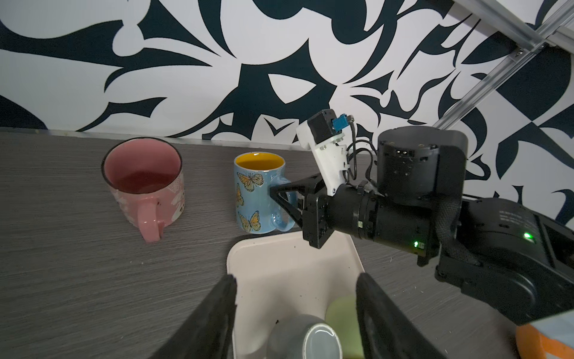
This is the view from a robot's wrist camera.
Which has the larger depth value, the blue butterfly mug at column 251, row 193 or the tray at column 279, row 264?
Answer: The tray.
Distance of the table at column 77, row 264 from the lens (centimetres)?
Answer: Roughly 27.1 cm.
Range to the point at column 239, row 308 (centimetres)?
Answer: Roughly 30.9 cm.
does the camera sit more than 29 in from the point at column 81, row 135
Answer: No.
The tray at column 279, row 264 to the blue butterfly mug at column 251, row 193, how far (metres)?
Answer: Roughly 0.154 m.
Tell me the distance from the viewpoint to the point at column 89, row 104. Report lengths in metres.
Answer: Roughly 0.354 m.
